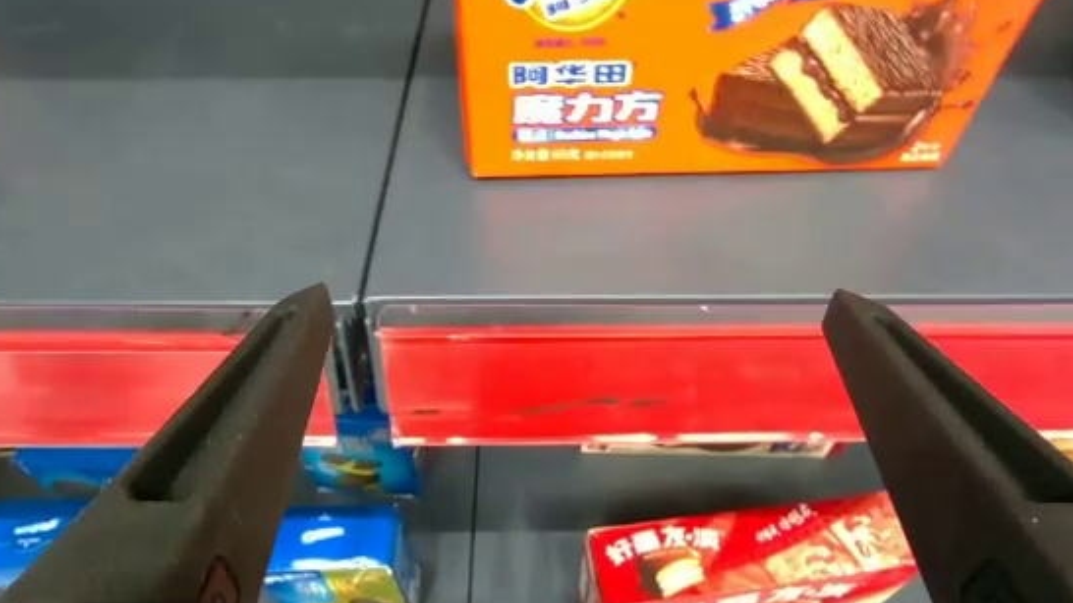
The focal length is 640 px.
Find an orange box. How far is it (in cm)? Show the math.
Pixel: (728, 73)
Edges: (458, 76), (995, 76)
Size in pixels = 995 - 458 = 537 px
True size: about 17.2 cm
Distance from the camera = focal length * true size / size in pixels = 640 * 17.2 / 537 = 20.5 cm
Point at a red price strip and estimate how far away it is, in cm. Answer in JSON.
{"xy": [580, 383], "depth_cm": 19.9}
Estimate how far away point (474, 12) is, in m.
0.185
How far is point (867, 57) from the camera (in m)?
0.199
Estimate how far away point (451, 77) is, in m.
0.276
